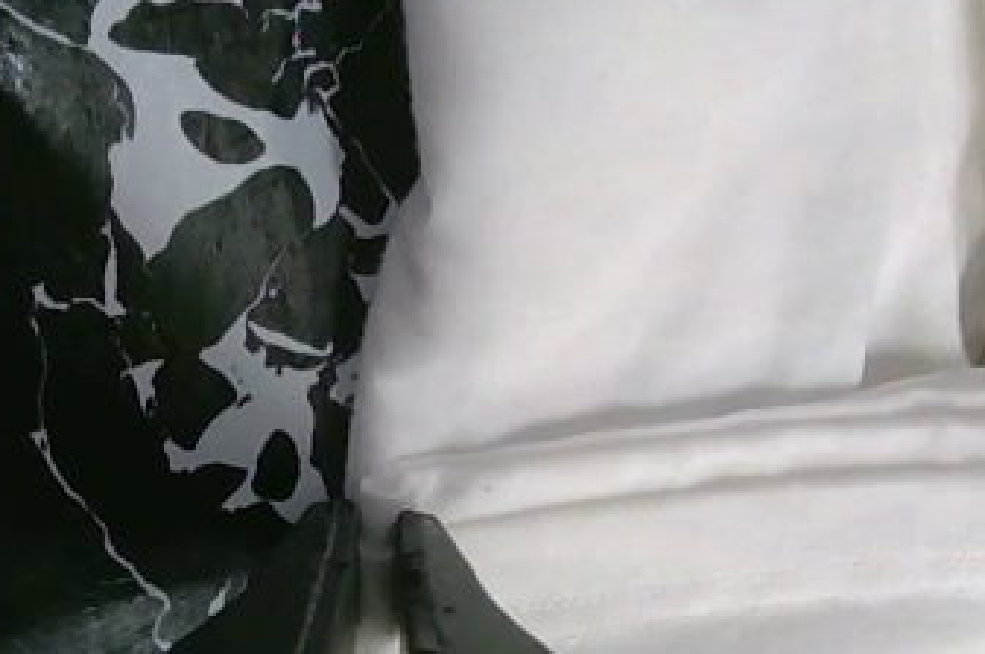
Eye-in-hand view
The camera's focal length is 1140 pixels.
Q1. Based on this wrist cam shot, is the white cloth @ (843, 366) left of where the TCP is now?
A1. nope

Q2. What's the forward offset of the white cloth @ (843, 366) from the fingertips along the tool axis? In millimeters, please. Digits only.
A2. 34

